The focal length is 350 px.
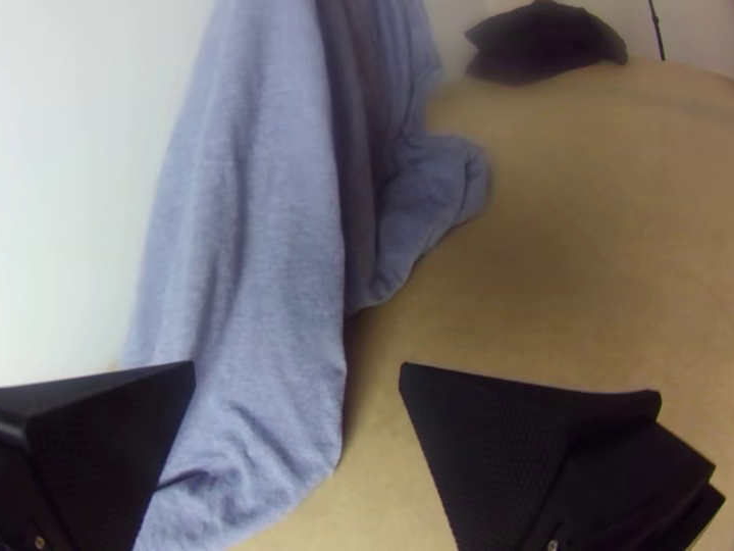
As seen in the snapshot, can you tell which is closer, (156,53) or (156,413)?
(156,413)

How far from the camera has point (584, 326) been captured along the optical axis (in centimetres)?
17.9

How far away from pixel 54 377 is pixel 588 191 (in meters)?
0.734

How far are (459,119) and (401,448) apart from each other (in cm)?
43.3

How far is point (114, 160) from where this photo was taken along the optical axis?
0.378m

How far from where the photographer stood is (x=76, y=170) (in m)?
0.344

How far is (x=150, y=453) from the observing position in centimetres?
6.5

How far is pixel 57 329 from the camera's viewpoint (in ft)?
1.218

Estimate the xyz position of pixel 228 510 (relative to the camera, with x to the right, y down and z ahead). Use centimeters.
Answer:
(-7.7, 14.5, 16.7)

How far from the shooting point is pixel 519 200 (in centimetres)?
28.2

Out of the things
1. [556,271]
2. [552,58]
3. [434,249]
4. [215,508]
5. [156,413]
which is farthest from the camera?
[552,58]

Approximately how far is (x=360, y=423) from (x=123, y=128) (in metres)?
0.477

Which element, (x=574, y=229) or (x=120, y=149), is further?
(x=120, y=149)

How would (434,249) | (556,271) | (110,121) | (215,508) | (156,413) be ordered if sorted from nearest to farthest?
(156,413) → (215,508) → (556,271) → (434,249) → (110,121)

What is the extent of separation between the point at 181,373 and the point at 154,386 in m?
0.017

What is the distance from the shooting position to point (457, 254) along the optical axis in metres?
0.265

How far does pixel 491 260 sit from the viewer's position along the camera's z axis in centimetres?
24.7

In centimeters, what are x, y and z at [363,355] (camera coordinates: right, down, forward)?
(-0.1, 5.3, 22.9)

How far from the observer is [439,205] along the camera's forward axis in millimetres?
295

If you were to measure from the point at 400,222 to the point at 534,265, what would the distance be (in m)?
0.119

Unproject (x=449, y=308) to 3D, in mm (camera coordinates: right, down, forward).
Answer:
(55, 22, 231)

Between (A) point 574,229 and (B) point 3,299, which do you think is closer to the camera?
(A) point 574,229

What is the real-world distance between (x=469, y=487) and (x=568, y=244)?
0.211m
